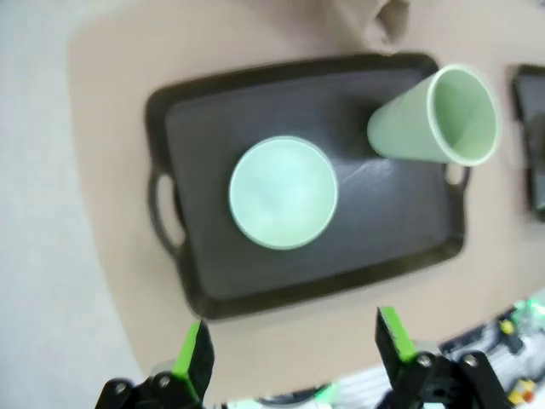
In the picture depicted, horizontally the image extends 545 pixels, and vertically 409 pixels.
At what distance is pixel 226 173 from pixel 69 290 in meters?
0.273

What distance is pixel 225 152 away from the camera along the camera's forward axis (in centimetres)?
36.9

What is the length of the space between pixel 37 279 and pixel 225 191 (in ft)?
1.001

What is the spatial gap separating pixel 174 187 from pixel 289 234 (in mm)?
152

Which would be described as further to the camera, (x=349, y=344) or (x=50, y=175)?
(x=349, y=344)

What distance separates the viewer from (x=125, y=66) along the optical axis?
1.076 ft

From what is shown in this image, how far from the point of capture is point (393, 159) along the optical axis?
1.365 ft

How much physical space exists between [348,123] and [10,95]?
1.560 ft

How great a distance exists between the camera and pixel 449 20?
40.8 centimetres

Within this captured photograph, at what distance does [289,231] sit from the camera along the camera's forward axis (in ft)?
1.209

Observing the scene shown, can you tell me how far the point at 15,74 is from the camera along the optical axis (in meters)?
0.294

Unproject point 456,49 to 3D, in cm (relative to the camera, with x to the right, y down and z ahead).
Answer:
(33.3, -28.3, 42.0)

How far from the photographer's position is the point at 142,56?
0.331 m

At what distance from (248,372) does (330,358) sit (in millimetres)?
135

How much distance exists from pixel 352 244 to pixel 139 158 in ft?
1.002

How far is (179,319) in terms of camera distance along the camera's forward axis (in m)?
0.391

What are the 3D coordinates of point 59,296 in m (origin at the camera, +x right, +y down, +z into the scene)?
(-0.296, 0.122, 0.359)

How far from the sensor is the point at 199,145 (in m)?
0.362

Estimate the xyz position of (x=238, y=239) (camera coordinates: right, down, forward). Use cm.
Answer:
(-3.6, 3.7, 39.0)
